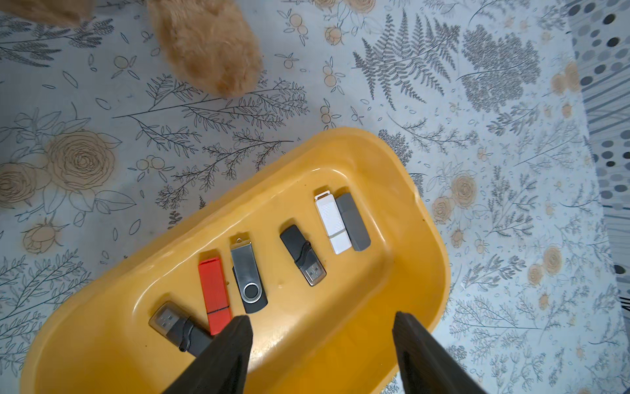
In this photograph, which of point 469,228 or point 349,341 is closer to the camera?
point 349,341

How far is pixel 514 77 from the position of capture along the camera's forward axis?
11.74 inches

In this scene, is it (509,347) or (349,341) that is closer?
(349,341)

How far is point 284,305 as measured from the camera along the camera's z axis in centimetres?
19.9

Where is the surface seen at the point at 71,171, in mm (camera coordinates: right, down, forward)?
(-177, -18, 159)

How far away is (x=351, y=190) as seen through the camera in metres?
0.221

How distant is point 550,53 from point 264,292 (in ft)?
1.607

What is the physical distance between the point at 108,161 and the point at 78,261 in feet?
0.231

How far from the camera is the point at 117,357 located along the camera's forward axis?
150mm

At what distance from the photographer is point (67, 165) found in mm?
158

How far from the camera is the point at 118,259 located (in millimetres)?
167

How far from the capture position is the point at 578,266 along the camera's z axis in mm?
332

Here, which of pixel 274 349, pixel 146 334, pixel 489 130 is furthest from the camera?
pixel 489 130

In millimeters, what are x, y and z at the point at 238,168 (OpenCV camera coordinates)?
(-69, -24, 193)

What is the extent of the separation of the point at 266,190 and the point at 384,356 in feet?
0.535

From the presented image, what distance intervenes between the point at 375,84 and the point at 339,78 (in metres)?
0.040

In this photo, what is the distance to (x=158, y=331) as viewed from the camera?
0.165 meters

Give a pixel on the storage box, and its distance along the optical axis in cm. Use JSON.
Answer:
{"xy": [426, 222], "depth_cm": 17.4}
